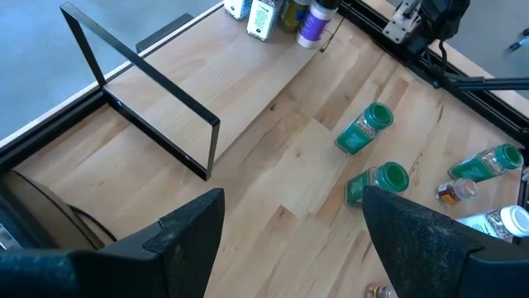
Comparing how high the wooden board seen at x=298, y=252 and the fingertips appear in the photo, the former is lower.
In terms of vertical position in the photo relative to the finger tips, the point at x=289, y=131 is further up.
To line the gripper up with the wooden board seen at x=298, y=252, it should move 3.8cm to the right and 22.6cm down.
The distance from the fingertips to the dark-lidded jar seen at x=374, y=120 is 34.8cm.
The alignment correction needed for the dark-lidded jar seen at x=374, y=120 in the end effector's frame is 15.5cm to the right and 4.1cm down.
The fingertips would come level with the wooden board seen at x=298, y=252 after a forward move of 23.0cm.
